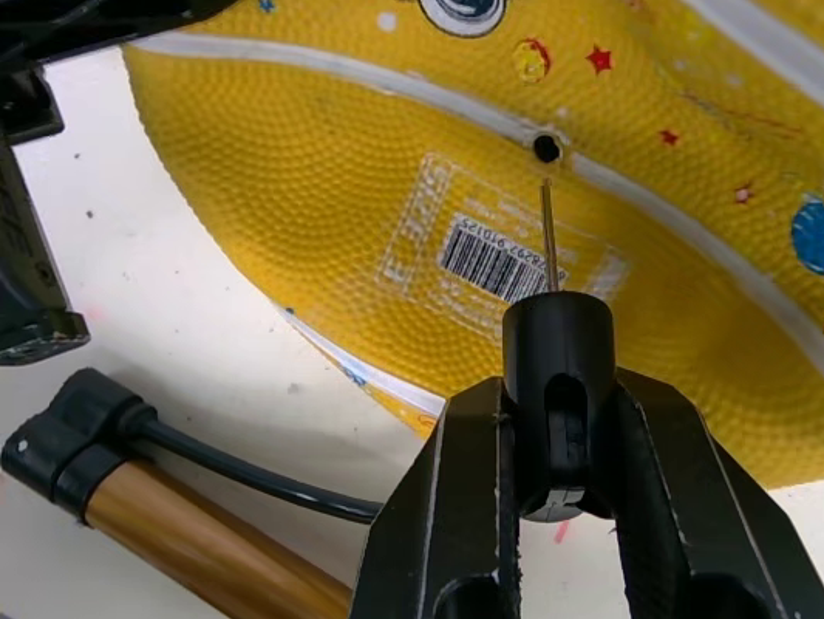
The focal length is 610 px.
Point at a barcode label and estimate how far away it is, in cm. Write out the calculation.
Pixel: (483, 257)
Endpoints: (483, 288), (507, 240)
Apparent span = sqrt((507 - 483)^2 + (288 - 240)^2) = 54 px
True span: about 1.2 cm
Distance from the camera = focal length * true span / apparent span = 610 * 1.2 / 54 = 13.6 cm
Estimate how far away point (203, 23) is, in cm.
11.1
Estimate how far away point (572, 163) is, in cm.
12.4
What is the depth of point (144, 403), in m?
0.23
